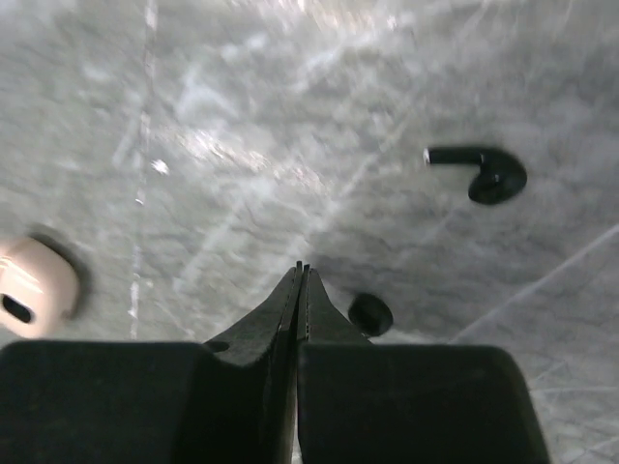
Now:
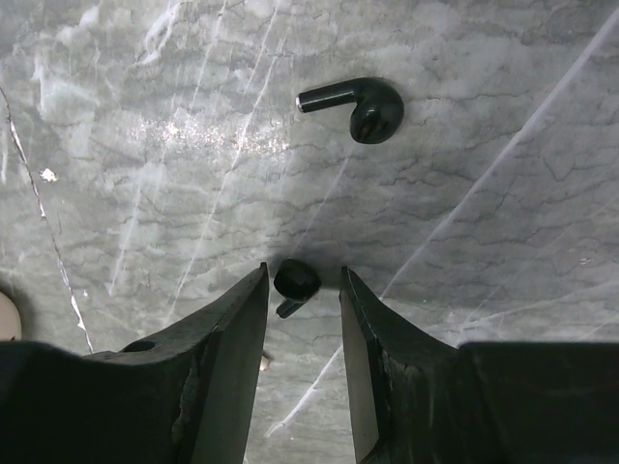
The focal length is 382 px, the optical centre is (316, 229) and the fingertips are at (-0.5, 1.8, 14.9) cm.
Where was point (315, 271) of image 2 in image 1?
[389, 310]
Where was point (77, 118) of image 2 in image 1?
[210, 123]
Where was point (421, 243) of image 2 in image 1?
[498, 305]
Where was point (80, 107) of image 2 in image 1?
[216, 114]
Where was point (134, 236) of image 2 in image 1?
[221, 239]
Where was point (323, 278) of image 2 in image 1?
[395, 318]
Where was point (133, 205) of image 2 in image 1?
[231, 211]
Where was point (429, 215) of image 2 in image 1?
[514, 280]
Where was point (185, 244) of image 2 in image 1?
[267, 257]
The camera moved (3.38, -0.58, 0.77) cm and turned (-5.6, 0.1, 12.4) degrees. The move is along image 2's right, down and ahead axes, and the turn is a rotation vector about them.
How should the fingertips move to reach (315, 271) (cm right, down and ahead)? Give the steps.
In image 1: (389, 310)
Lens distortion: small
Without the rotation = (389, 310) rotated by (5.6, -0.1, -12.4) degrees = (399, 255)
Shift in x = 399 − 315 = 84 px
Pixels from centre = 399 − 316 = 83 px
Depth = (focal length × move right − pixels from centre × move ahead) ÷ shift = (382 × 3.38 − 83 × 0.77) ÷ 84 = (1291.16 − 63.91) ÷ 84 = 1227.25 ÷ 84 = 14.6 cm
Right of the camera = (x − centre x) × depth ÷ focal length = (315 − 316) × 14.6 ÷ 382 = 0.0 cm
Down from the camera = (y − centre y) × depth ÷ focal length = (271 − 229) × 14.6 ÷ 382 = 1.6 cm
From the fingertips = (right, down, depth) − fingertips = (0.0, 1.6, 14.6) − (-0.5, 1.8, 14.9) = (0.5, -0.2, -0.3) cm
If I closed now, would that point be between the fingertips? yes
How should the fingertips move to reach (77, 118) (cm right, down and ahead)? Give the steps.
In image 1: (210, 123)
Lens distortion: small
Without the rotation = (210, 123) rotated by (5.6, -0.1, -12.4) degrees = (181, 108)
Shift in x = 181 − 77 = 104 px
Pixels from centre = 181 − 316 = -135 px
Depth = (focal length × move right − pixels from centre × move ahead) ÷ shift = (382 × 3.38 − (-135) × 0.77) ÷ 104 = (1291.16 − (-103.95)) ÷ 104 = 1395.11 ÷ 104 = 13.4 cm
Right of the camera ≈ -8.5 cm
Down from the camera ≈ -4.0 cm
From the fingertips = (right, down, depth) − fingertips = (-8.5, -4.0, 13.4) − (-0.5, 1.8, 14.9) = (-8.0, -5.8, -1.5) cm
If I closed now, would that point be between the fingertips? no
